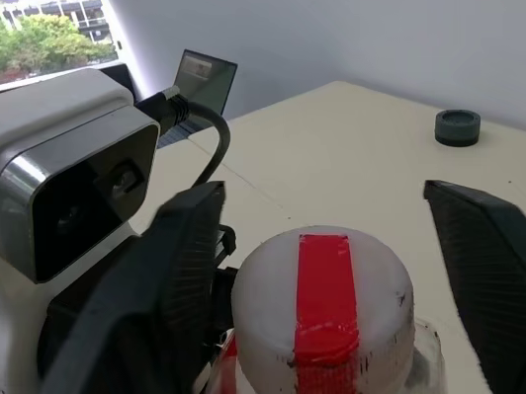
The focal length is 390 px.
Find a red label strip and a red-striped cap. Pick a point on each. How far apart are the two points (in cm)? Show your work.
Red label strip: at (326, 330), depth: about 7.4 cm
Red-striped cap: at (322, 299), depth: about 8.0 cm
Offset across the image: about 0.4 cm
Depth offset = 8.0 - 7.4 = 0.6 cm
Distance = sqrt(offset across the image^2 + depth offset^2) = sqrt(0.4^2 + 0.6^2) = 0.7 cm
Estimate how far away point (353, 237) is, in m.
0.097
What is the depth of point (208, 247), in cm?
8.5
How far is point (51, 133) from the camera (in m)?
0.100
